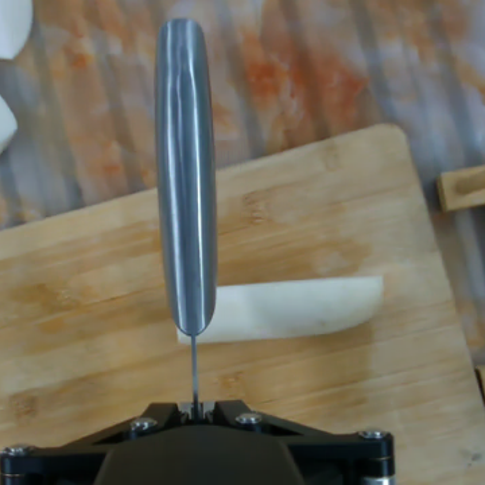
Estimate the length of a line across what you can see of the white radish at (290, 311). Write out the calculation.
True size ≈ 3.2 cm
Endpoints: (288, 280), (292, 337)
Size in the image = √((292 - 288)² + (337 - 280)²) = 57 px
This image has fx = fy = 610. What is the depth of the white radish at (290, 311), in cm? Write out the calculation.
Distance = focal length × true size / size in the image = 610 × 3.2 / 57 = 34.2 cm
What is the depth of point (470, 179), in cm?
33.0
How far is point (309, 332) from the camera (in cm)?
34.0
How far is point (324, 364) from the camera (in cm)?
35.1
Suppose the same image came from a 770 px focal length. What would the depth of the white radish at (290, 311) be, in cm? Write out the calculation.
Distance = focal length × true size / size in the image = 770 × 3.2 / 57 = 43.2 cm
